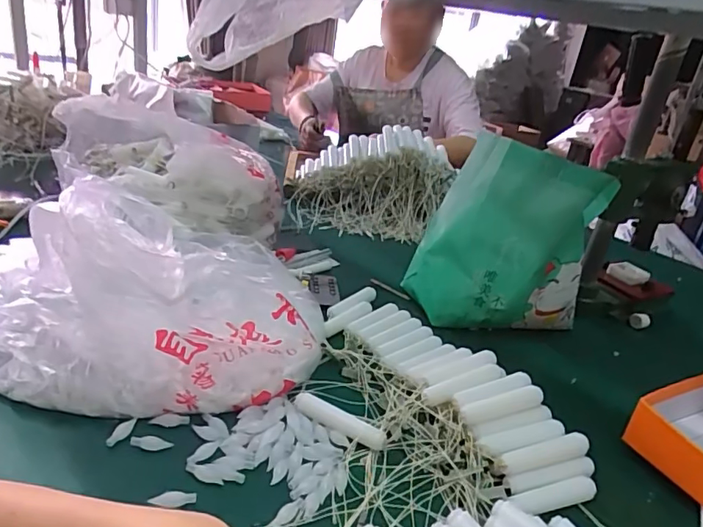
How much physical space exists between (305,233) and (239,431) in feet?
1.757

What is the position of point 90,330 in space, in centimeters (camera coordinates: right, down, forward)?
(-24.3, 6.3, 48.3)

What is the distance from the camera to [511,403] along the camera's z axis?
0.487 metres

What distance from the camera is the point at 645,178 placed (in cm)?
68.3

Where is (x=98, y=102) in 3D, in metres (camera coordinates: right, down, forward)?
(-0.394, -0.250, 0.805)

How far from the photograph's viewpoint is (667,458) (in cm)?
45.1

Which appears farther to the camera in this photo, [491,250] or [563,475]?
[491,250]

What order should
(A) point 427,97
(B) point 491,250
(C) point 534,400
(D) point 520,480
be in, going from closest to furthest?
(D) point 520,480 < (C) point 534,400 < (B) point 491,250 < (A) point 427,97

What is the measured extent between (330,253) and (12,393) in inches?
18.96

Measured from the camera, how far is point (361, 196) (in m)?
1.064

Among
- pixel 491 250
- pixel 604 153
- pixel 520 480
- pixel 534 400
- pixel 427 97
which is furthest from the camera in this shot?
pixel 427 97

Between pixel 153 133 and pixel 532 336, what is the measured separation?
2.261 feet

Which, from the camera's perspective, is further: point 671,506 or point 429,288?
point 429,288

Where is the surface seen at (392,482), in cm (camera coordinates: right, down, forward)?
(3.4, 18.1, 42.8)

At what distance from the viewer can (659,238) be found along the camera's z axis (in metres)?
1.942

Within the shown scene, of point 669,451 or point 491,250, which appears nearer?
point 669,451

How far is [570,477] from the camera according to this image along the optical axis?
1.460ft

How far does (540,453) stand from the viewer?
45.5cm

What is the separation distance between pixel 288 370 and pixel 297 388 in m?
0.021

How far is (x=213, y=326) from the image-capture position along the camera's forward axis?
1.600 ft

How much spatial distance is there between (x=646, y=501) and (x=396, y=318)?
320 mm

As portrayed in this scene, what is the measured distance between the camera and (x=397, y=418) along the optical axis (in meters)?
0.475

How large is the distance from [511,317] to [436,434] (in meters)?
0.250
